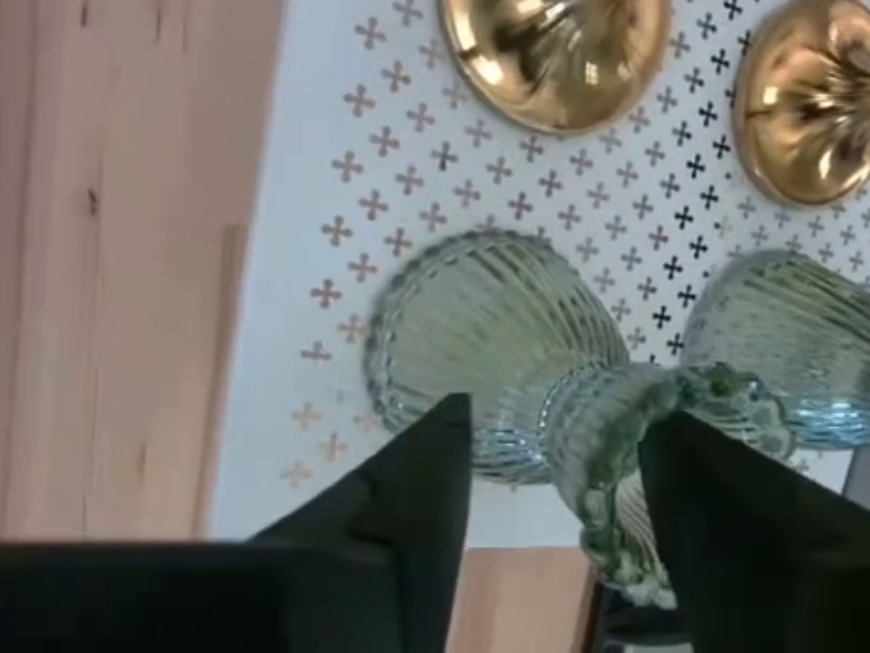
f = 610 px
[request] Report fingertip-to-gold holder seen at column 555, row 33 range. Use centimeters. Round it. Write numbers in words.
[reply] Ten centimetres
